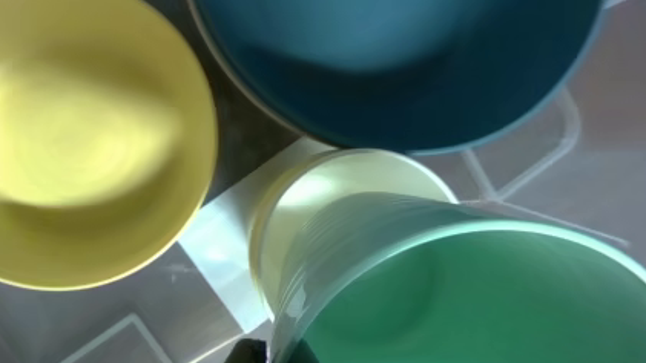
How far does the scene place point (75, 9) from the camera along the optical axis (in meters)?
0.189

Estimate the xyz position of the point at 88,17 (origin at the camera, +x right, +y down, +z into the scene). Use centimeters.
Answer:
(-9.6, -6.7, 19.3)

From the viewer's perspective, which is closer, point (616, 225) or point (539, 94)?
point (539, 94)

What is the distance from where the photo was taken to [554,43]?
0.214m

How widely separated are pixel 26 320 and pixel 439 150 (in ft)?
0.712

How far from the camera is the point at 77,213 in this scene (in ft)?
0.725

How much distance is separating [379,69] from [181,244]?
135 millimetres

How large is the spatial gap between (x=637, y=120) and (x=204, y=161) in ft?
0.957

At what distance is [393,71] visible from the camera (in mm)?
252

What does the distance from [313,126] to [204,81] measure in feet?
0.150

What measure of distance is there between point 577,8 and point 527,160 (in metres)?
0.127

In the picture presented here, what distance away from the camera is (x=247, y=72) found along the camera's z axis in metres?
0.175

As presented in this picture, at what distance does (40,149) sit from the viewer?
214 millimetres

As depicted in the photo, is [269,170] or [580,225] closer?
[269,170]

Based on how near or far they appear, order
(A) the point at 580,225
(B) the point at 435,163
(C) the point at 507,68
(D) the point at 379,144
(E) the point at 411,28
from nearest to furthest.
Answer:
(D) the point at 379,144
(C) the point at 507,68
(E) the point at 411,28
(B) the point at 435,163
(A) the point at 580,225

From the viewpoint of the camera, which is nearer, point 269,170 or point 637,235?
point 269,170

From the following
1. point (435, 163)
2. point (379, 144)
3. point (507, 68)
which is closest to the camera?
point (379, 144)

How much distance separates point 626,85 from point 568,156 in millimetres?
63

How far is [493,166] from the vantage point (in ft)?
1.036

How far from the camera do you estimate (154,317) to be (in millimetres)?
257

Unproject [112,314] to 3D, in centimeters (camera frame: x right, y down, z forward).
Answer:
(-11.1, 7.1, 25.0)

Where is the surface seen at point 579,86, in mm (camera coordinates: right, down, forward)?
(159, -59, 333)

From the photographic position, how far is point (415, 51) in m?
0.254
